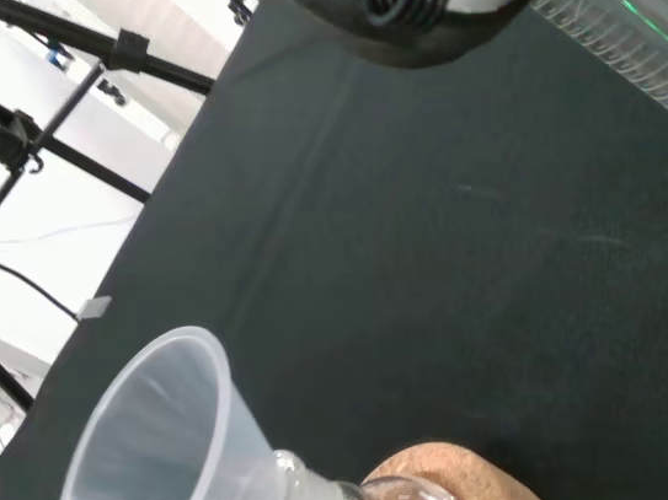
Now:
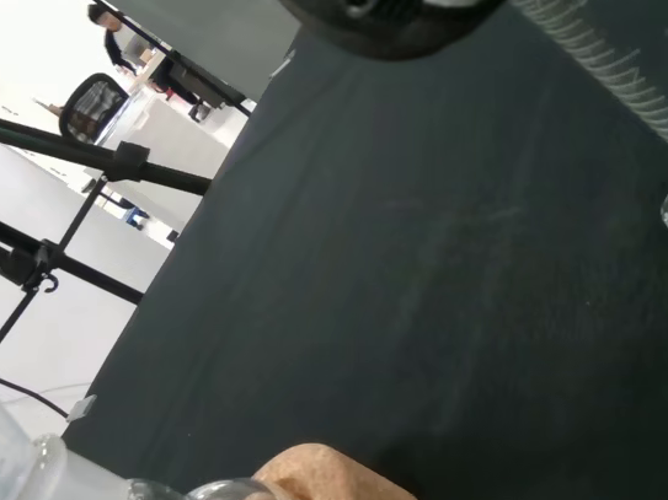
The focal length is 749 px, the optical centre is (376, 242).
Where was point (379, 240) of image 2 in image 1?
[455, 223]
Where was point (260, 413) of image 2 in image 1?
[334, 368]
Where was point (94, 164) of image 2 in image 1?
[91, 51]
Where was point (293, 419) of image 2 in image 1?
[377, 384]
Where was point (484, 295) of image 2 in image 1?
[587, 317]
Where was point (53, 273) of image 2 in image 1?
[39, 154]
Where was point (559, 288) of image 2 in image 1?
out of view
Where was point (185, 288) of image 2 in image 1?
[204, 204]
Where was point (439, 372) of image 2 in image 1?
[544, 380]
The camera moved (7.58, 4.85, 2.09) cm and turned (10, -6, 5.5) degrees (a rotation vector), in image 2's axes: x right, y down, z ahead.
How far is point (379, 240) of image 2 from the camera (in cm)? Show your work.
Match in image 1: (455, 223)
Lens distortion: small
With the camera's turn undone = (455, 223) rotated by (-10, 6, -5.5) degrees = (541, 344)
Shift in x = 541 - 379 = 162 px
Pixels from centre = 541 - 376 = 165 px
Depth = (focal length * move right - pixels from centre * move ahead) / shift = (749 * 7.58 - 165 * 2.09) / 162 = (5677.42 - 344.85) / 162 = 5332.57 / 162 = 32.9 cm
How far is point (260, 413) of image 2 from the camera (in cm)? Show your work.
Match in image 1: (334, 368)
Lens distortion: small
With the camera's turn undone = (334, 368) rotated by (-10, 6, -5.5) degrees = (432, 508)
Shift in x = 432 - 260 = 172 px
Pixels from centre = 432 - 376 = 56 px
Depth = (focal length * move right - pixels from centre * move ahead) / shift = (749 * 7.58 - 56 * 2.09) / 172 = (5677.42 - 117.04) / 172 = 5560.38 / 172 = 32.3 cm
